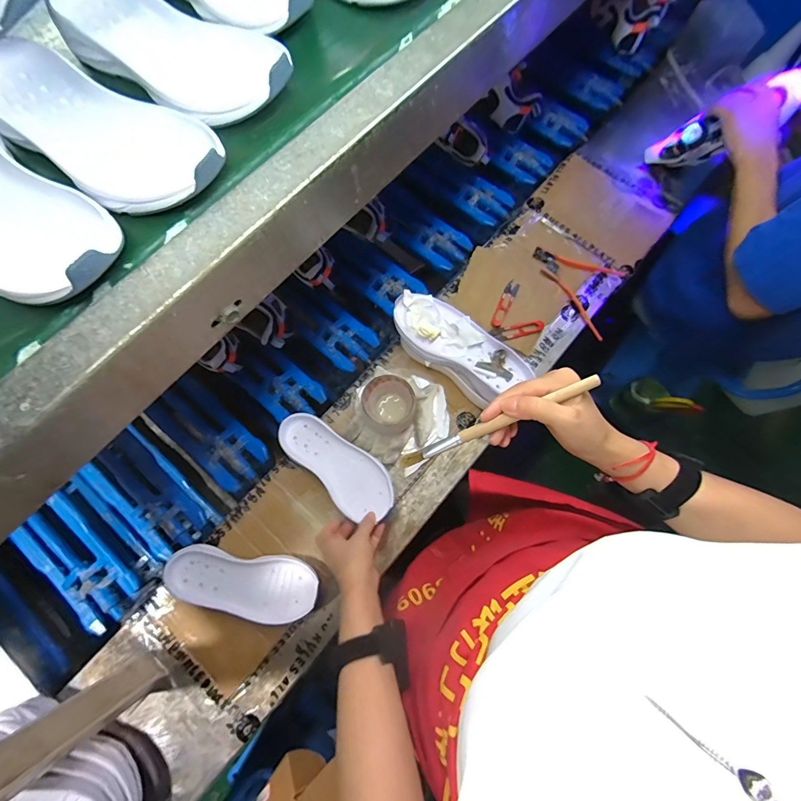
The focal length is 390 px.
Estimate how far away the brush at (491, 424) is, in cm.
35.7
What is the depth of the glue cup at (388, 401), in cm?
61.1
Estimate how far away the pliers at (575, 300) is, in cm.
69.3
